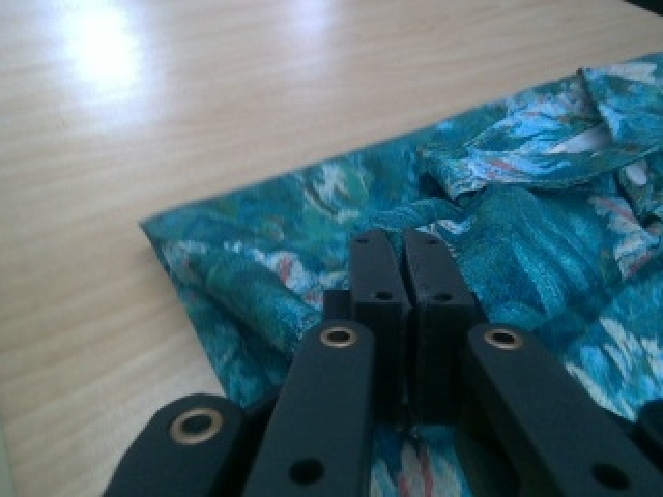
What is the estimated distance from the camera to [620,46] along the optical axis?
1.268ft

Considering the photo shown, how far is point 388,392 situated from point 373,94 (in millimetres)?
257

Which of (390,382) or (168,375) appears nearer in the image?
(390,382)

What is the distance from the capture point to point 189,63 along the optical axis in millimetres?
313

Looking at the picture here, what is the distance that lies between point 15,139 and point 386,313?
0.252 metres

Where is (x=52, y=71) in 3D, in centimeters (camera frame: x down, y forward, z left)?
(-11.4, 29.4, 17.8)

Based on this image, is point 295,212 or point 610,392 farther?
point 295,212

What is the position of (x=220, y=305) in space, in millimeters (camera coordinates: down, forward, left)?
(22, 175, 42)

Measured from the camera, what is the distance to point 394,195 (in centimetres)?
22.4

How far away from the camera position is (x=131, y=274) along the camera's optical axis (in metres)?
0.191

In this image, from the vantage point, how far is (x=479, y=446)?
0.068 m

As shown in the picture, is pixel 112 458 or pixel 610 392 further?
pixel 610 392

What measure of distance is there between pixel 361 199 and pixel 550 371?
163 millimetres

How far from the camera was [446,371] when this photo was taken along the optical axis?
0.079 metres

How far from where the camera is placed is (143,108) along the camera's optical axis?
0.894 ft

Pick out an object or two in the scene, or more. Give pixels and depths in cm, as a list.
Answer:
- garment (494, 230): 17.7 cm

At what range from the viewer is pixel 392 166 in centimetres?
23.1

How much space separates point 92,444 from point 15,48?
0.291m
